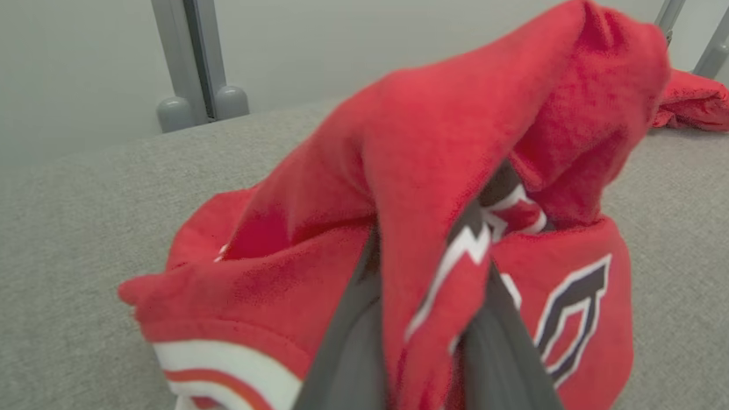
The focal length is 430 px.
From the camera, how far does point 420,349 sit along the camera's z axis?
0.068 m

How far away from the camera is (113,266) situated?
0.206 meters

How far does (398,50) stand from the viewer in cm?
65.4

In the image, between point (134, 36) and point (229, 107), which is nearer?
point (134, 36)

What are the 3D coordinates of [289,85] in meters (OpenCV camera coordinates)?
(-0.102, -0.167, 0.617)

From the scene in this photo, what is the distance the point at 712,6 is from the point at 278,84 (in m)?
1.001

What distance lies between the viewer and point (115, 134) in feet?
1.784

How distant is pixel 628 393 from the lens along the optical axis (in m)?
0.160

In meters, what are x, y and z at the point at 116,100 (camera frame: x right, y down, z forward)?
(-0.276, -0.119, 0.524)

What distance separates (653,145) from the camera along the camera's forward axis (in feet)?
0.979

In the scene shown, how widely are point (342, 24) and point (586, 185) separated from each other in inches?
21.88

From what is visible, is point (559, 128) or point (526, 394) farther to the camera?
point (559, 128)

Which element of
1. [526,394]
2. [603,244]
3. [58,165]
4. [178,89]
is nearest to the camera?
[526,394]

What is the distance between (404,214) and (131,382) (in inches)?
5.58

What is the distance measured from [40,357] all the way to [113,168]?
13.0 cm

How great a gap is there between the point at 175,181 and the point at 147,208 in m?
0.023

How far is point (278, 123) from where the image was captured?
31.7 cm

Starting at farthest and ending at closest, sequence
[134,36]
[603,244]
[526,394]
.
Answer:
[134,36] → [603,244] → [526,394]

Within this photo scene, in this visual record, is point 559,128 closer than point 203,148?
Yes

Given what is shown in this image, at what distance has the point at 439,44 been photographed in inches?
26.80

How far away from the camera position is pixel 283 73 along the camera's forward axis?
1.972 feet

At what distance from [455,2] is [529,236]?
64.3 cm

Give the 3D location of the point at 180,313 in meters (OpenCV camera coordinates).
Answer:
(-0.049, 0.029, 0.125)
